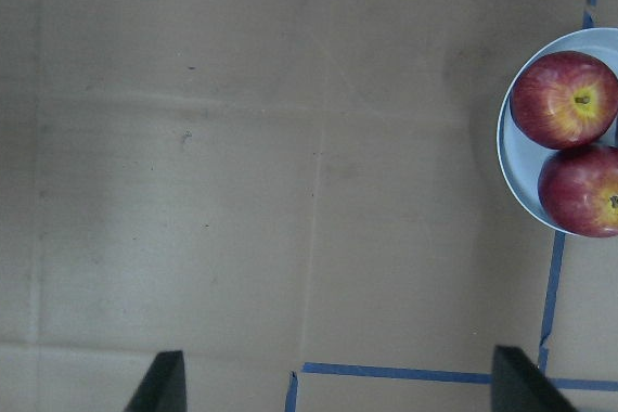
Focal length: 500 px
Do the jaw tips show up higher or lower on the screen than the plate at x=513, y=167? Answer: lower
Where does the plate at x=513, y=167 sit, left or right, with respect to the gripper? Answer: right
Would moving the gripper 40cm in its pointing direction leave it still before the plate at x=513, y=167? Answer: no
